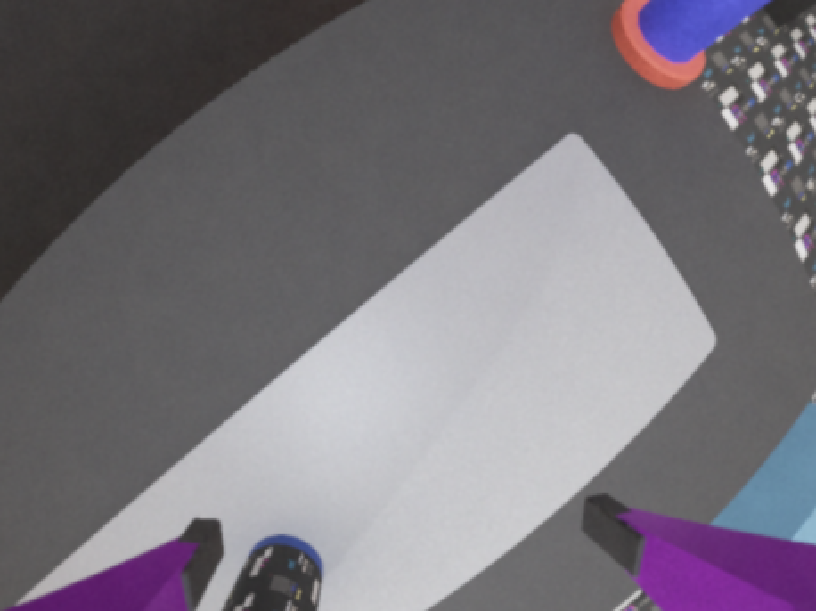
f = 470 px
Operator: Give the distance from the end effector fingertips to pixel (572, 351). Reply in plain English.
Robot: Around 240 mm, I'd say.
Operator: Can you confirm pixel (241, 458) lies to the right of the end effector?
Robot: no
Operator: how far ahead along the gripper direction is pixel (241, 458)
Reply in plain English.
Robot: It's 199 mm.
